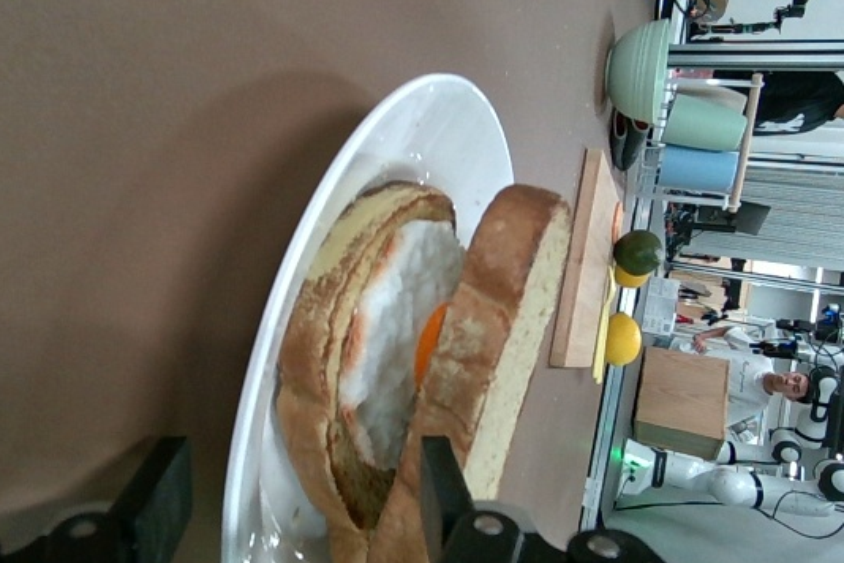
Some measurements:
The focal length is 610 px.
### Tell me the end-effector-frame translation to the plate at (435, 132). Use metres.
right by 0.044, then up by 0.094, then forward by 0.072

